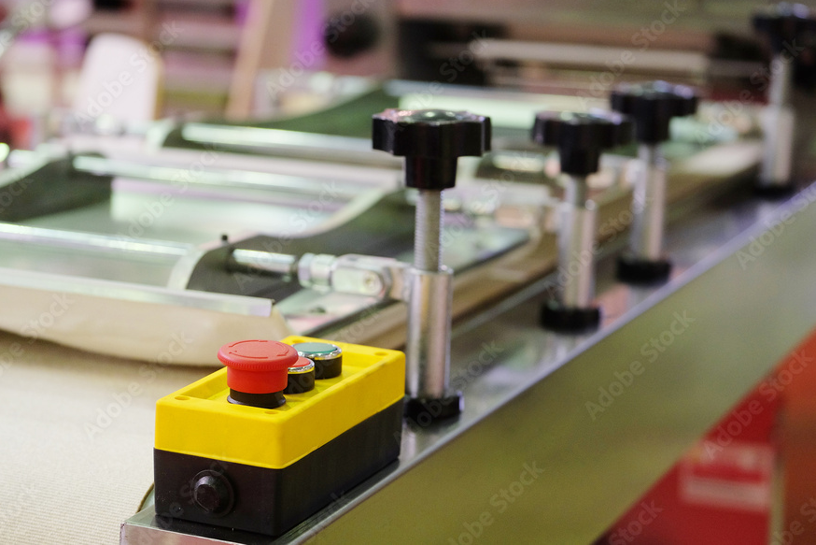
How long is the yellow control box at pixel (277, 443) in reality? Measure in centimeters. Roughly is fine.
13 cm
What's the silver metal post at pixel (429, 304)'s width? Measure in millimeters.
25 mm
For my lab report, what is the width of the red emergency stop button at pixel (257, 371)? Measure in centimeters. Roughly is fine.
4 cm
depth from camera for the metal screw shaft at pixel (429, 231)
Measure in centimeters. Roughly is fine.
98 cm
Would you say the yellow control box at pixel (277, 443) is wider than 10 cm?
no
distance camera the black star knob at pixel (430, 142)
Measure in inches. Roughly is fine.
38 in
